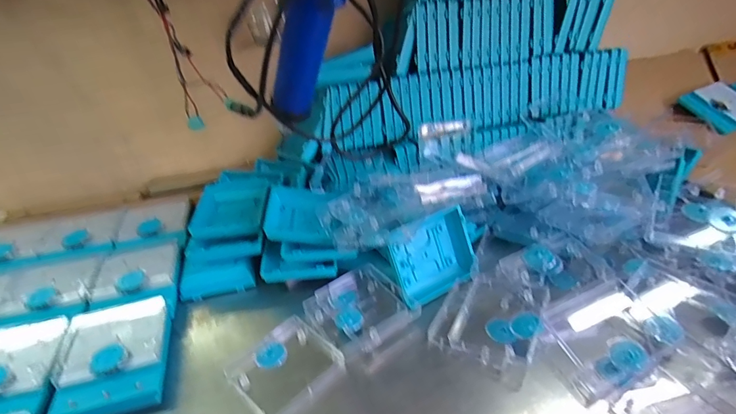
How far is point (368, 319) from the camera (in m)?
0.494
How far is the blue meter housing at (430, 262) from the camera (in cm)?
54.0
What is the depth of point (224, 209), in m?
0.615
